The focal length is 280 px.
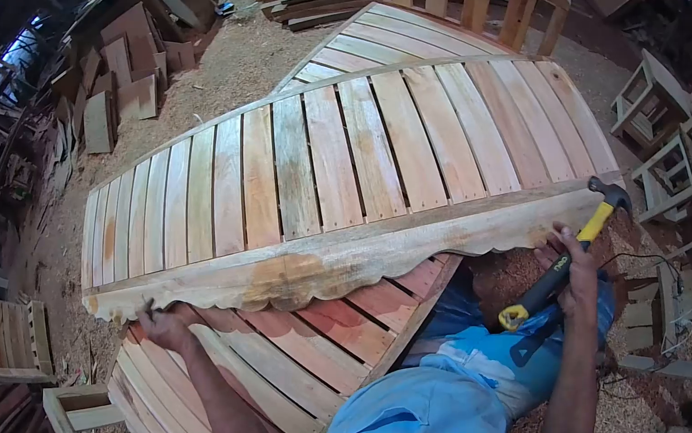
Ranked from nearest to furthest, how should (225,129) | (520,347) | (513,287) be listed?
(520,347) < (225,129) < (513,287)

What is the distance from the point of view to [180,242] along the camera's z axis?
0.542 m

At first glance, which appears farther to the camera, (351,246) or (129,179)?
(129,179)

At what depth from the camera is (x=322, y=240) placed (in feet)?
1.603

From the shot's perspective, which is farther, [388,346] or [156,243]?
[156,243]

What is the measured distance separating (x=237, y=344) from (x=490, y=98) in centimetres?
75.3

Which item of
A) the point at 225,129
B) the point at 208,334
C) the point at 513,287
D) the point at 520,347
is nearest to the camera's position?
the point at 520,347

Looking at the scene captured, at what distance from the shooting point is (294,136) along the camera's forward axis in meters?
0.561

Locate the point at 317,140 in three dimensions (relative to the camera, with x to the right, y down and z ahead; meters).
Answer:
(-0.057, -0.154, 0.546)

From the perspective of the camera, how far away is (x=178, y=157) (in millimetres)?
619

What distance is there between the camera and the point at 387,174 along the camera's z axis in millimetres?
497

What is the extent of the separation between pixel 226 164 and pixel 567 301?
2.309 ft

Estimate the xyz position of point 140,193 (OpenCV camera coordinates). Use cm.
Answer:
(-56.4, -7.3, 61.2)

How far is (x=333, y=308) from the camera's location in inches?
19.53

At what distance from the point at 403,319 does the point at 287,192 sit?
32.3 centimetres

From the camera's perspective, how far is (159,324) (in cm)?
40.4

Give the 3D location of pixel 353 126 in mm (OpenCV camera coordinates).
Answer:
(15, -182, 542)

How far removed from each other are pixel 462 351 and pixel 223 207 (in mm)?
568

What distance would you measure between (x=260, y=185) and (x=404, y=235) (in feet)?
0.976

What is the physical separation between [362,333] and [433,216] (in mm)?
244

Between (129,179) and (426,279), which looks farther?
(129,179)

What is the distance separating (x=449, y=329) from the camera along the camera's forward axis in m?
0.524

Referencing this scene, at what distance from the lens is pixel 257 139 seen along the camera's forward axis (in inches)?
22.77
